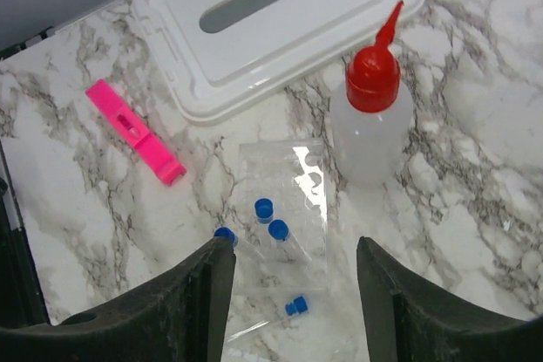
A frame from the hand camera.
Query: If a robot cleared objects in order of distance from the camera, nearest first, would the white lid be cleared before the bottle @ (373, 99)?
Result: no
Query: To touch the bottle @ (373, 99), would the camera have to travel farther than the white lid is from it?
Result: no
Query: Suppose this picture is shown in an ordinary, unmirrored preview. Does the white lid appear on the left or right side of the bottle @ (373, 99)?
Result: left
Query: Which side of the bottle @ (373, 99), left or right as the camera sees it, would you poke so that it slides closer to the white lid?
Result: right
